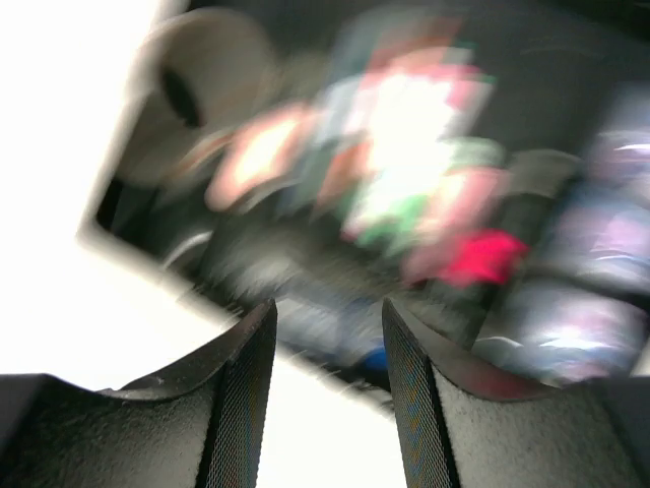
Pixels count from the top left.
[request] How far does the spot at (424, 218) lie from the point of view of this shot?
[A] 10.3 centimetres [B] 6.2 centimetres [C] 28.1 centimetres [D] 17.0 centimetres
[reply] [C]
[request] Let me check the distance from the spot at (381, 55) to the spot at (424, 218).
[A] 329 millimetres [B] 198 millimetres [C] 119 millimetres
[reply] [C]
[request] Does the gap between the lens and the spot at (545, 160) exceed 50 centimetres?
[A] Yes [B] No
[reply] [B]
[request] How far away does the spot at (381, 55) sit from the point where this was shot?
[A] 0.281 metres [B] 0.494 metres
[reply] [A]
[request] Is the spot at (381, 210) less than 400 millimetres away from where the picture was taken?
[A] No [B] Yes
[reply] [B]
